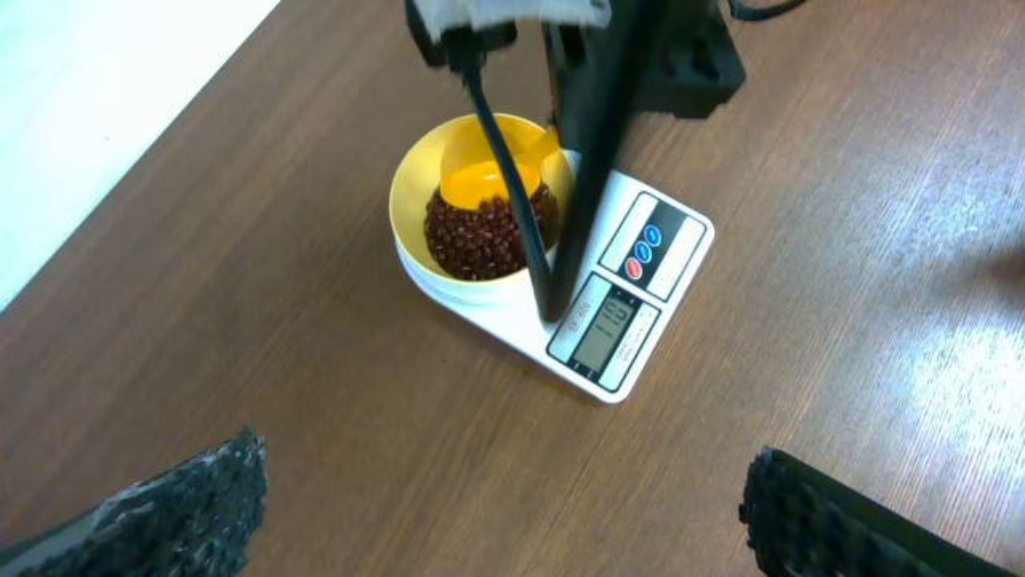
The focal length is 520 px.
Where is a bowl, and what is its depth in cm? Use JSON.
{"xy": [418, 173], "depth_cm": 35.9}
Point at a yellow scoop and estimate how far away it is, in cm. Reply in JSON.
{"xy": [471, 175], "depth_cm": 34.0}
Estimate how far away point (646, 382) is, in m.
0.362
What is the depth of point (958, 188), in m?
0.380
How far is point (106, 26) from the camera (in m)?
0.410
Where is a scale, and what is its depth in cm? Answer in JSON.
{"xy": [649, 242], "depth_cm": 37.3}
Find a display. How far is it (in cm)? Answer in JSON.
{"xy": [596, 347], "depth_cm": 35.5}
